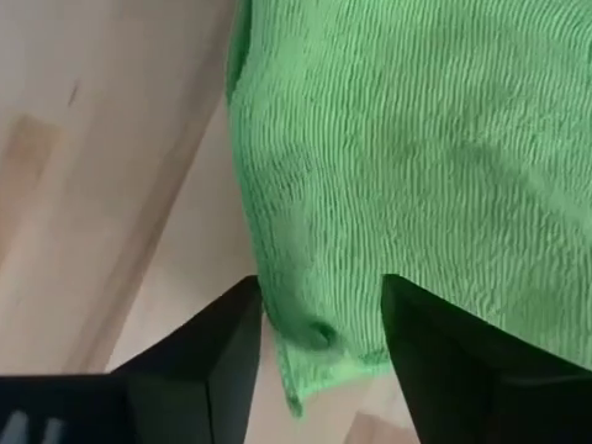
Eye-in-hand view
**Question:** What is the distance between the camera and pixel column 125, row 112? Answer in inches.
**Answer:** 5.2 inches.

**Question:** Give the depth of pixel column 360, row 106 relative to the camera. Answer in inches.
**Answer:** 4.8 inches.

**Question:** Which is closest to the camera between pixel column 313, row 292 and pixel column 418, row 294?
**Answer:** Pixel column 418, row 294.

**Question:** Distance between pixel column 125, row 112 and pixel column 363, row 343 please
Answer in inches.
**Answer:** 4.2 inches.

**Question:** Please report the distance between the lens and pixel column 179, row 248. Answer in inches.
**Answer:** 5.4 inches.

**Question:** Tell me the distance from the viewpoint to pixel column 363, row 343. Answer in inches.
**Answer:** 4.9 inches.

